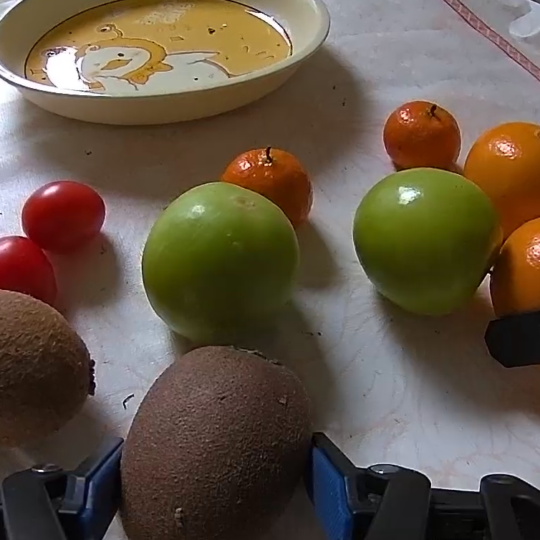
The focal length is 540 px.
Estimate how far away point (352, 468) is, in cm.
11.3
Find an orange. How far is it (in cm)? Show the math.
Pixel: (274, 173)
Endpoints: (238, 156), (311, 201)
Size in pixels = √((311 - 238)² + (201 - 156)²) = 86 px
True size ≈ 3.3 cm
Distance = focal length · true size / size in pixels = 540 · 3.3 / 86 = 20.7 cm
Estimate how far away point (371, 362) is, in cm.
18.4
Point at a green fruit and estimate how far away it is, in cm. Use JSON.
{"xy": [425, 228], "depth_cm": 16.3}
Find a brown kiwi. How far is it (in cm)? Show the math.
Pixel: (218, 438)
Endpoints: (132, 423), (291, 495)
Size in pixels = √((291 - 132)² + (495 - 423)²) = 175 px
True size ≈ 4.3 cm
Distance = focal length · true size / size in pixels = 540 · 4.3 / 175 = 13.3 cm
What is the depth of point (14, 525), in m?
0.081
